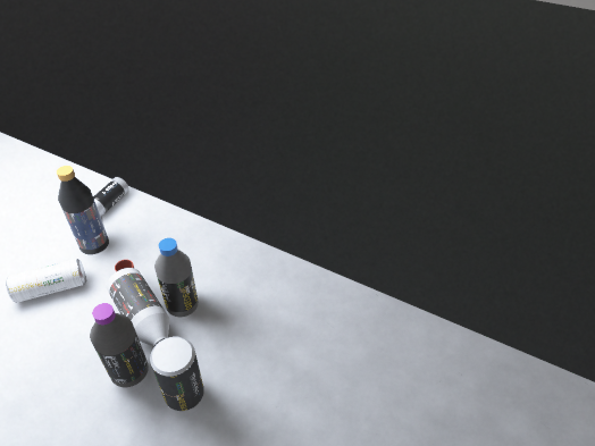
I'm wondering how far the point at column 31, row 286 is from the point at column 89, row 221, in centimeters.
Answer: 16.0 centimetres
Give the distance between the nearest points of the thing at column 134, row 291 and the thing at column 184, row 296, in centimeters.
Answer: 0.9 centimetres
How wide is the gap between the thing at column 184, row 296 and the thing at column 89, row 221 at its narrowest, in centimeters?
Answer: 19.9 centimetres
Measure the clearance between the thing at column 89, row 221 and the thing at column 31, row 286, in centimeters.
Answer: 4.4 centimetres
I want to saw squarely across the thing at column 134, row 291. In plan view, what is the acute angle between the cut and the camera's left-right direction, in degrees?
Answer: 38 deg
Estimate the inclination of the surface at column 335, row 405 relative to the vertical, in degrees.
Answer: 90 deg
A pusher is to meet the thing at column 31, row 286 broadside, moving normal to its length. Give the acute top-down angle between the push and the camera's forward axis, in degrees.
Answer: 22 deg
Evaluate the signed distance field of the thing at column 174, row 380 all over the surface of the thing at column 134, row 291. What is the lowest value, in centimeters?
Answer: 3.7 centimetres
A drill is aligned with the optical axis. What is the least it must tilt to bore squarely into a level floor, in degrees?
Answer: 46 deg
